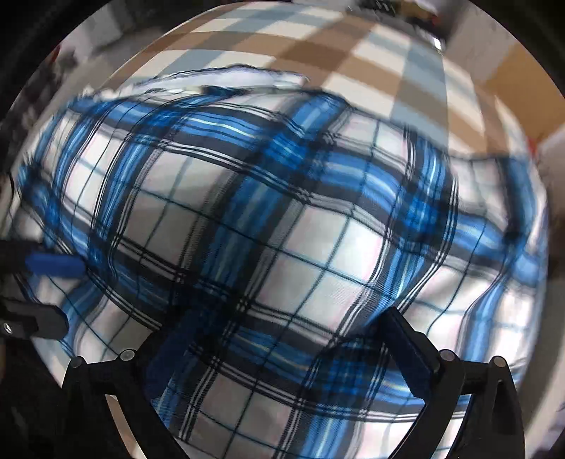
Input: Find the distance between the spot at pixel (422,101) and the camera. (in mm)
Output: Approx. 182 mm
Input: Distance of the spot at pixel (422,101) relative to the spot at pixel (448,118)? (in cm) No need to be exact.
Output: Approx. 4 cm
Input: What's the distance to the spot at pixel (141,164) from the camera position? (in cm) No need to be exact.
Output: Approx. 10 cm
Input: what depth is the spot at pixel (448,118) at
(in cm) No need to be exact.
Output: Approx. 18 cm
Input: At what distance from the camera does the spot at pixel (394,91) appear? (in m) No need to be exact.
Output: Approx. 0.18 m
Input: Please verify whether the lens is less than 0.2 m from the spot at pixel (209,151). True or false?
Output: True
